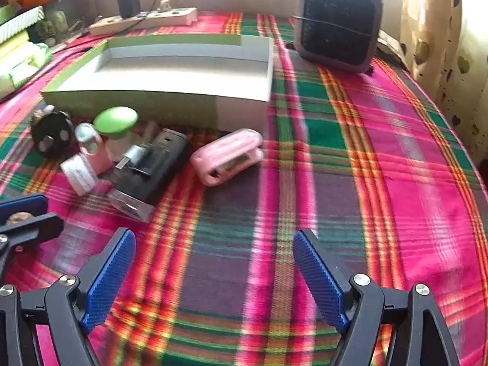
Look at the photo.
Operator: Which half of the frame is the better place to drop a tool that must not touch the power strip, right or left?
Robot: right
Operator: Imagine arms parked at each side of the frame. Which arm, left or right, would need to stretch more to reach the power strip?
Robot: right
